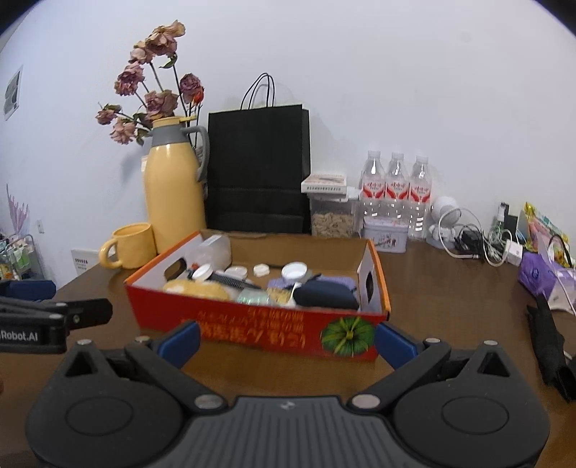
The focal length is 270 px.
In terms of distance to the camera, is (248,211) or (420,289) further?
(248,211)

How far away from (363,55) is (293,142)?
32.6cm

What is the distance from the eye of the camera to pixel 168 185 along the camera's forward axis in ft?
1.695

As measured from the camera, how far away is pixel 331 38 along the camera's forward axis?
52.2 centimetres

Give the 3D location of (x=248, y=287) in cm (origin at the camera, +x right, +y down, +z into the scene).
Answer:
(-5.4, 3.7, 35.6)

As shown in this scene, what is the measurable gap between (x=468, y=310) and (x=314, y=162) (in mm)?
521

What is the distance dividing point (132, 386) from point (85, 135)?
1240 mm

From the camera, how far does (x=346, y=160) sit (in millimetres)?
659

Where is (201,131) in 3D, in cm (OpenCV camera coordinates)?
(-18.5, -27.5, 50.4)

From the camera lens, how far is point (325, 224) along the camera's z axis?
0.606 metres

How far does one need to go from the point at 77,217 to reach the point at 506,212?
1673 millimetres

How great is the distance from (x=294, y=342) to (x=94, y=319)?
0.672 feet

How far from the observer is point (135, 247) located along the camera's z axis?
50.1 centimetres

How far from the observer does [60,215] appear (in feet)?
3.297

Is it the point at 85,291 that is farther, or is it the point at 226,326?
the point at 85,291

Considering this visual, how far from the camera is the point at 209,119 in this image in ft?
1.960

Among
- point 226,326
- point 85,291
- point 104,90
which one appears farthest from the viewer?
point 104,90

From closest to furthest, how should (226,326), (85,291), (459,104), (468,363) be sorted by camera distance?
1. (468,363)
2. (226,326)
3. (85,291)
4. (459,104)

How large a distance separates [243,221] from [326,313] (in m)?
0.457

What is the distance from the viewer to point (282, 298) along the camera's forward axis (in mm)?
354

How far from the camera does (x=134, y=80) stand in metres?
0.454

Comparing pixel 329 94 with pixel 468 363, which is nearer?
pixel 468 363

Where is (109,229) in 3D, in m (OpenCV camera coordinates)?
(-0.752, -0.127, 0.942)
